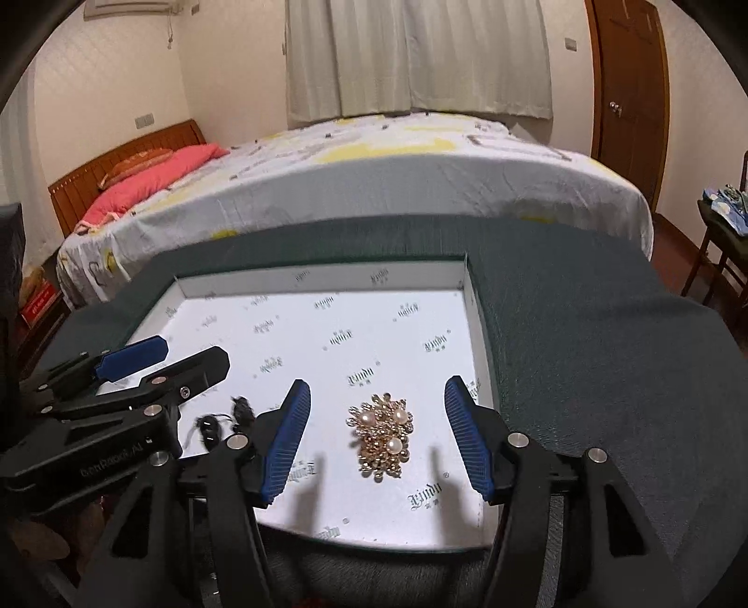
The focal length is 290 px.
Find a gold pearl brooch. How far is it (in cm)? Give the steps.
Pixel: (383, 423)
Opposite edges: (359, 443), (413, 428)
Apparent size = √((413 - 359)² + (443 - 428)²) = 56 px
Physical size ≈ 3.2 cm
Distance from the camera = focal length · physical size / apparent size = 290 · 3.2 / 56 = 16.6 cm
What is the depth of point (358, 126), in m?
1.04
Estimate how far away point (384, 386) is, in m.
0.18
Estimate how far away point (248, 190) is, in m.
0.46
